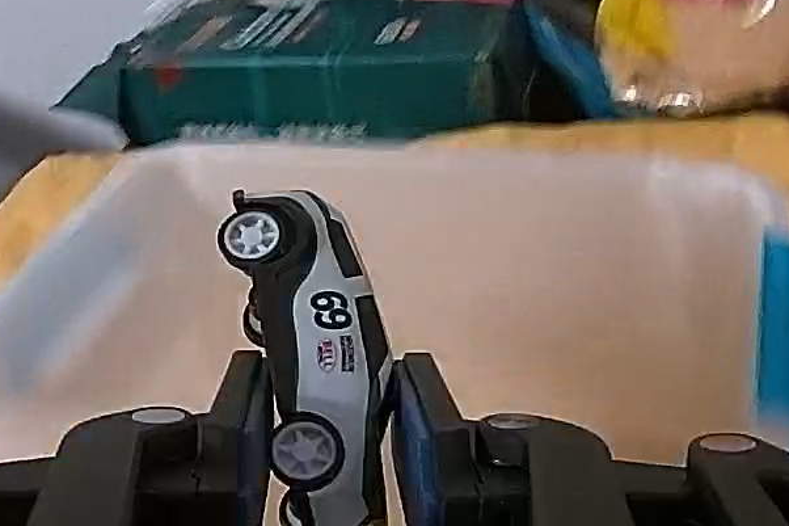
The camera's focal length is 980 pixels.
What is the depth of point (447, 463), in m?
0.097
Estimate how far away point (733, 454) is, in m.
0.086
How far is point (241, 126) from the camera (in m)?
0.605
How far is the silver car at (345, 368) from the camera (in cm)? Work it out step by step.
Real span ~ 1.6 cm
Edge pixels: (268, 386), (393, 358)
Span in the image = sqrt((393 - 268)**2 + (386 - 358)**2) = 128 px
Depth = focal length * real span / span in the image = 980 * 1.6 / 128 = 12.2 cm
